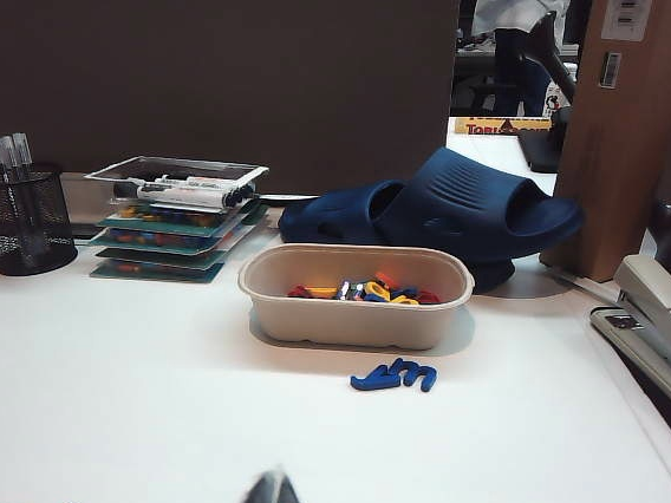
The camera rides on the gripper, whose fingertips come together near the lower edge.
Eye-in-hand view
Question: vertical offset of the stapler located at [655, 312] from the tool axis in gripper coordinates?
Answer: 143 millimetres down.

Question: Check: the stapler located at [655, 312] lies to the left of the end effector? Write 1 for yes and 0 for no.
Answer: 0

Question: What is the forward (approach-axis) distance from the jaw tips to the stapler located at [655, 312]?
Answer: 267 millimetres.

